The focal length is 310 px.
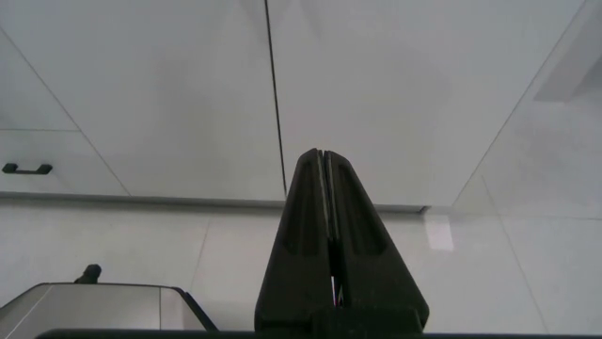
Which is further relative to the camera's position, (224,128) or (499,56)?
(224,128)

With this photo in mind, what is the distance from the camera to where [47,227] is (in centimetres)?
79.3

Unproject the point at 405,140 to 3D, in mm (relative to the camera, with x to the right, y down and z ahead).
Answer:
(182, -51, 535)

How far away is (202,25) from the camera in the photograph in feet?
1.290

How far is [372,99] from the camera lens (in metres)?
0.472

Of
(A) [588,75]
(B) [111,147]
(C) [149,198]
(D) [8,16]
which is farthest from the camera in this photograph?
(A) [588,75]

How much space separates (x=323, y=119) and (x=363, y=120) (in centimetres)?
6.7

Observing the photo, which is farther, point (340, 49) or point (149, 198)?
point (149, 198)

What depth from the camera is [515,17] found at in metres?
0.367

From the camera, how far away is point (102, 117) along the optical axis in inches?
20.85

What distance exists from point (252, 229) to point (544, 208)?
758 millimetres

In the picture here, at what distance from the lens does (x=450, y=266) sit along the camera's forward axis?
703mm

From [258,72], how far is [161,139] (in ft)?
0.811

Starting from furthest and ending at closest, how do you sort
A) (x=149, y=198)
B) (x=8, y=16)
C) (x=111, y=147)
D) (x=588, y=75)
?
(x=588, y=75), (x=149, y=198), (x=111, y=147), (x=8, y=16)

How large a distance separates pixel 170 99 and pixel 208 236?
39.1 cm

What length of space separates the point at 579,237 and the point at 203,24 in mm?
946

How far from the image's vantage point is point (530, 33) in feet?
1.255

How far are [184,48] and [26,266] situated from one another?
2.338 ft

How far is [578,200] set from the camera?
2.655 ft

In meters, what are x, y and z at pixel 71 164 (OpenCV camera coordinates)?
(-0.491, -0.013, 0.645)

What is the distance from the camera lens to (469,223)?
770mm

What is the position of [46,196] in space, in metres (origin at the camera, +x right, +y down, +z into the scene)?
(-0.716, 0.073, 0.846)

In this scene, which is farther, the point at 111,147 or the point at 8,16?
the point at 111,147
